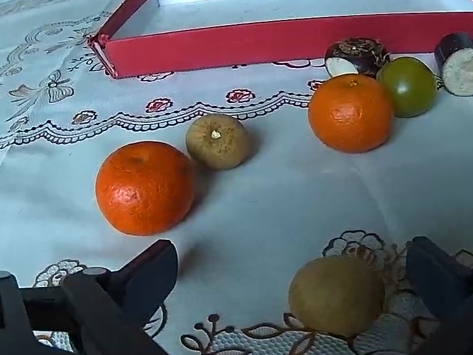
Would a coin placed midway between the green tomato near x=408, y=86 and the brown kiwi-like fruit near x=336, y=295 be on the left of the brown kiwi-like fruit near x=336, y=295 in the photo? Answer: no
To move the view from the green tomato near x=408, y=86 over to the brown kiwi-like fruit near x=336, y=295, should the frame pan left or right? Answer: left
Would the brown kiwi-like fruit near x=336, y=295 need a longer hook than the green tomato near x=408, y=86 to pull it in to the camera? Answer: no
